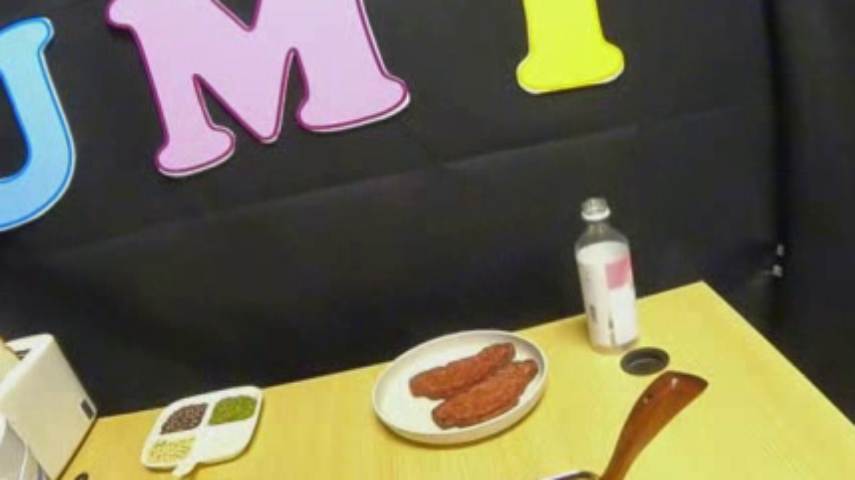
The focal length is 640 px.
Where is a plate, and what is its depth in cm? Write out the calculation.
Location: (403, 411)
Opposite edges: (373, 388), (543, 388)
Span in pixels = 543 − 373 = 170 px
Physical span ≈ 19.9 cm
Distance from the camera = focal length × physical span ÷ span in pixels = 640 × 19.9 ÷ 170 = 74.9 cm
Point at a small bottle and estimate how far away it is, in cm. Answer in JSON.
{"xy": [608, 291], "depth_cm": 67.8}
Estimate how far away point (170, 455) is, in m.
0.697
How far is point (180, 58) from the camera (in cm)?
76.0
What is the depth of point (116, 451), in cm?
75.3
